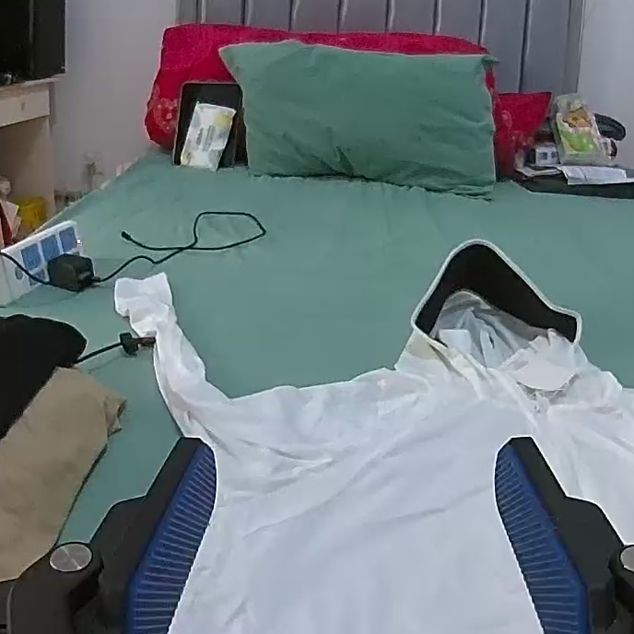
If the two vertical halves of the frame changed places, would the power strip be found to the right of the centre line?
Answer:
yes
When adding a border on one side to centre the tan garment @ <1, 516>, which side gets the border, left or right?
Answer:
left
